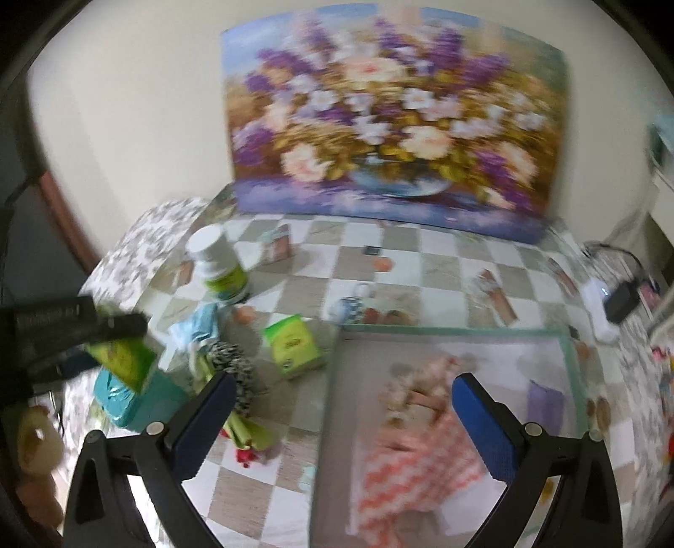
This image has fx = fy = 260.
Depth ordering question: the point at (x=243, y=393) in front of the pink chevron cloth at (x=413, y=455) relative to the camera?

no

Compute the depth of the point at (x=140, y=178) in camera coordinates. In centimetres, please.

The point at (x=140, y=178) sits about 56 centimetres away.

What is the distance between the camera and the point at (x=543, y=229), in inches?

About 16 inches from the camera.

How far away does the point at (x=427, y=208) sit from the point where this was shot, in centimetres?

The camera is 41 centimetres from the point at (x=427, y=208).

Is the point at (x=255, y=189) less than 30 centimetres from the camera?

no

